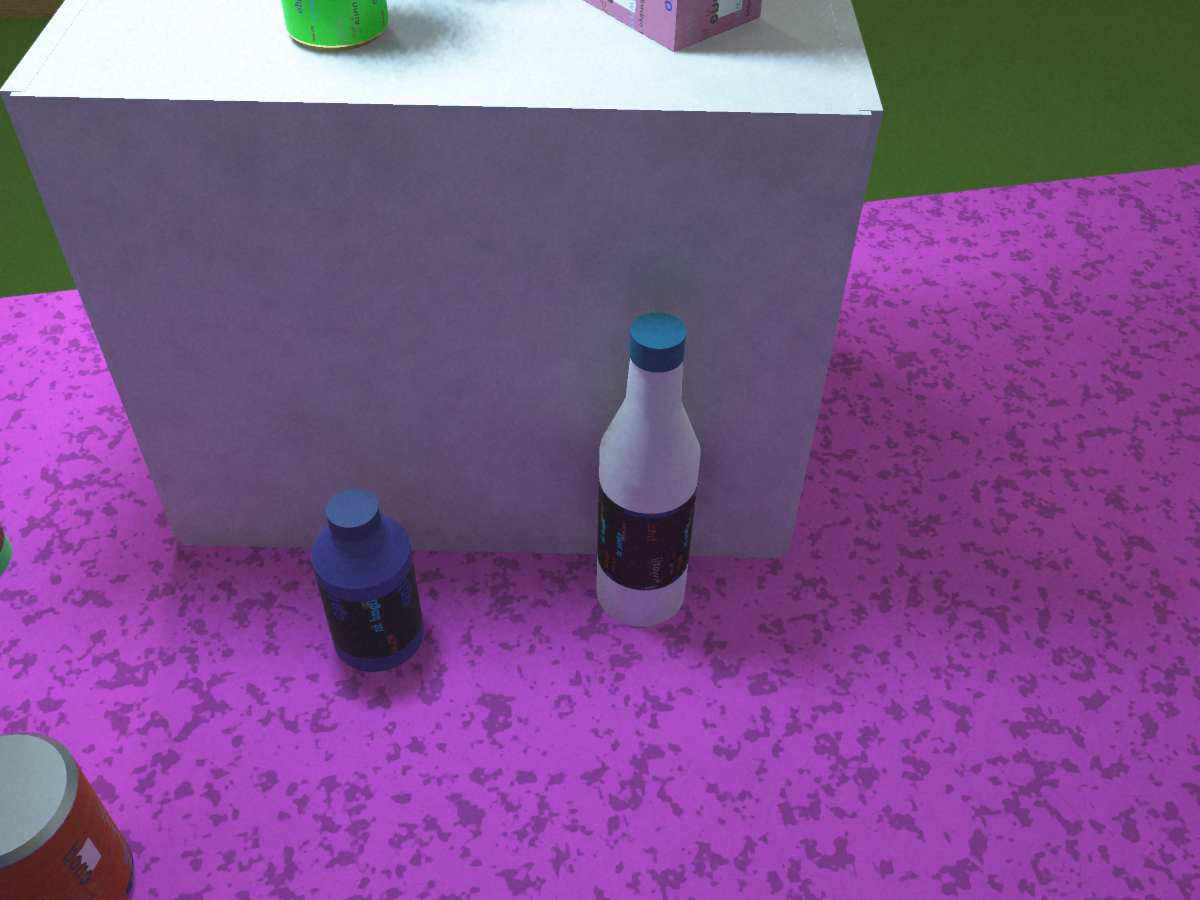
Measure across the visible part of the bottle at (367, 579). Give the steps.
Actual size ≈ 5.7 cm
Edge pixels: (319, 591), (413, 568)
Size in the image = √((413 − 319)² + (591 − 568)²) = 97 px
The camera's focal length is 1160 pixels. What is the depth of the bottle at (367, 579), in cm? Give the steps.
Depth = focal length × actual size ÷ size in the image = 1160 × 5.7 ÷ 97 = 68.2 cm
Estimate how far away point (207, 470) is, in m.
0.753
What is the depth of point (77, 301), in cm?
99.0
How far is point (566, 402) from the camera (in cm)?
70.4
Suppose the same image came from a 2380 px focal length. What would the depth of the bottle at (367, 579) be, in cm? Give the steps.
Depth = focal length × actual size ÷ size in the image = 2380 × 5.7 ÷ 97 = 139.9 cm
